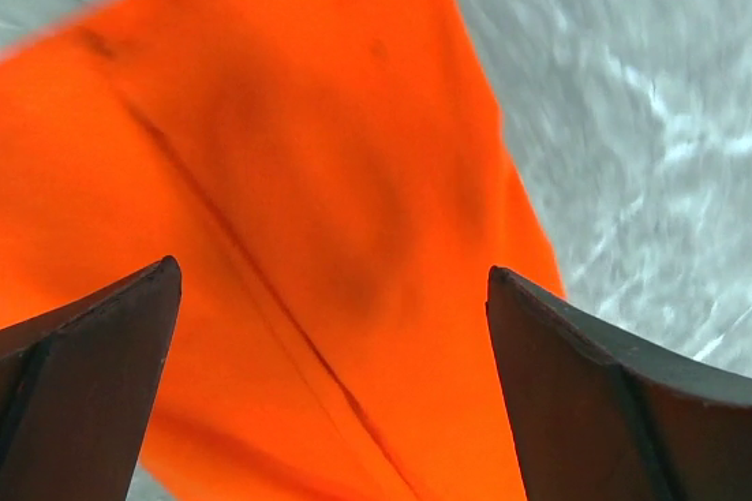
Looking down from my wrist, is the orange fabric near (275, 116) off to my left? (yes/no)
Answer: yes
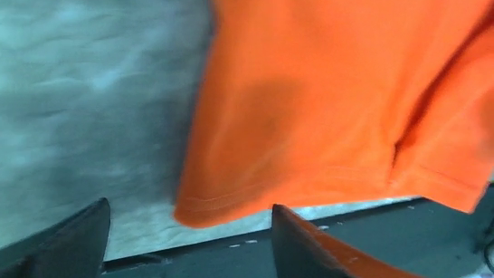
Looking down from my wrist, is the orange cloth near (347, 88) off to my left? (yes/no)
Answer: no
